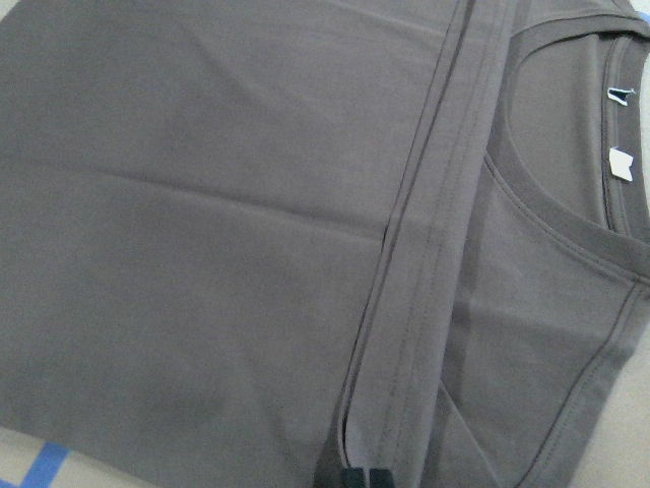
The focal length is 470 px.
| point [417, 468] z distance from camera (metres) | 0.179 |
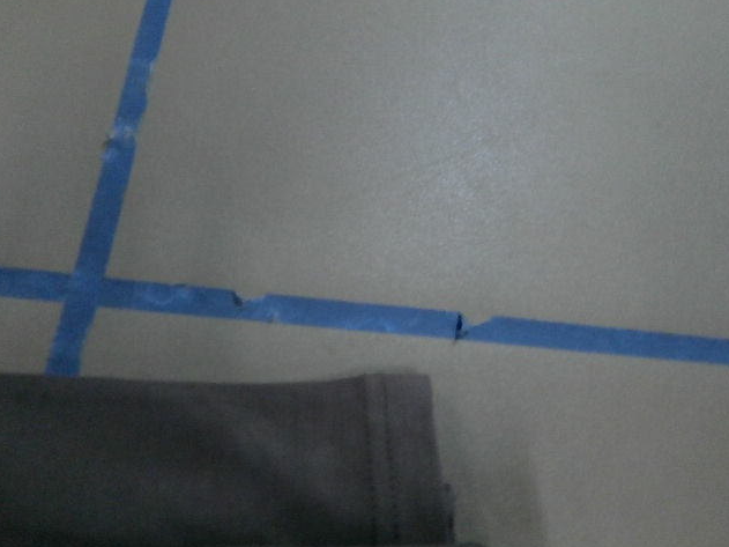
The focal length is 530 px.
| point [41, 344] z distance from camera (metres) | 0.170 |
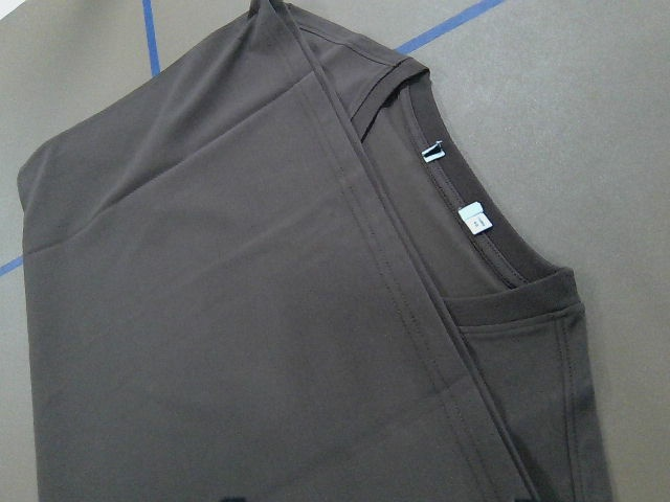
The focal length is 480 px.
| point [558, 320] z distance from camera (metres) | 0.252 |
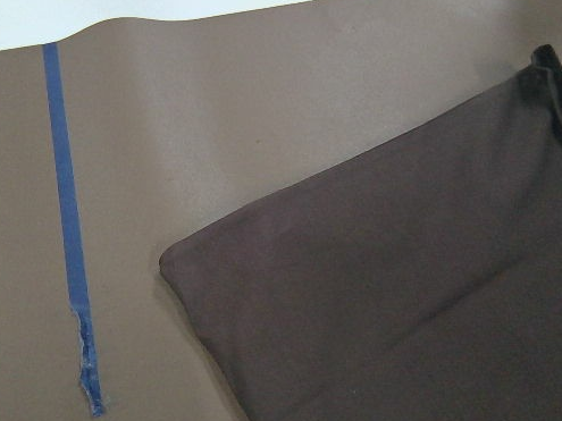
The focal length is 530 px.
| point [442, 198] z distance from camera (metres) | 0.328 |
